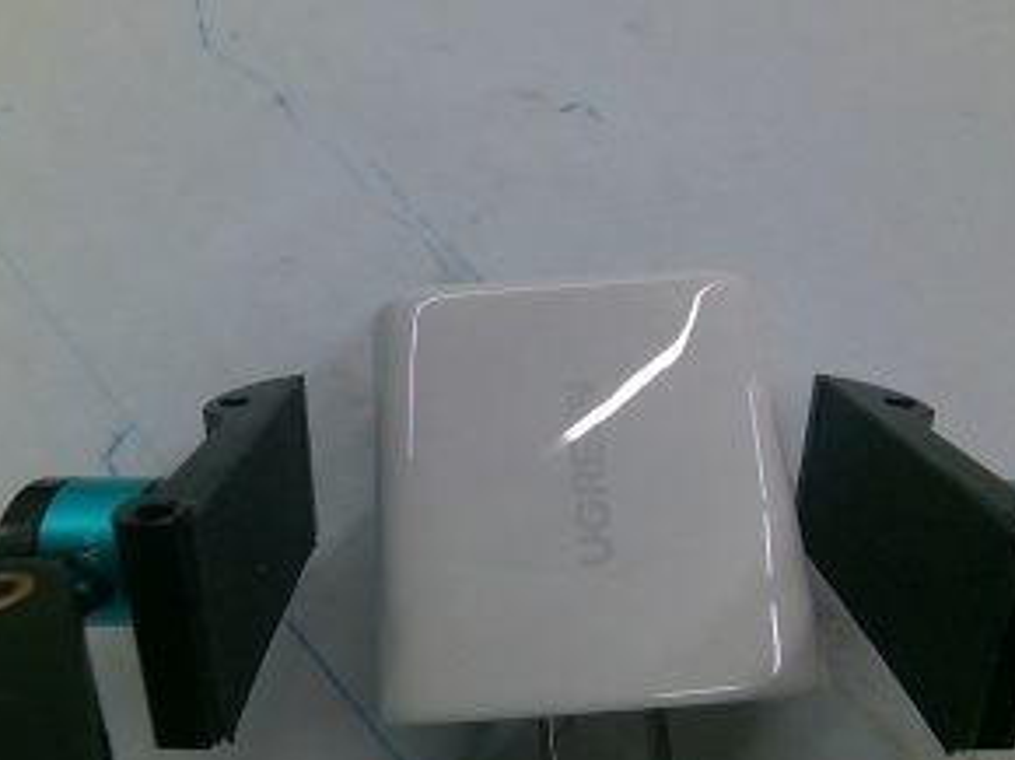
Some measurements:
Of the white charger and the white worktop, which is a longer way from the camera? Reply in plain English. Answer: Probably the white worktop.
Width of the white charger please. Reply in plain English. Answer: I'd say 43 millimeters.
How far off is the white worktop at column 838, row 159 from the white charger at column 589, row 502? Reply in plain English. Answer: My estimate is 86 millimeters.
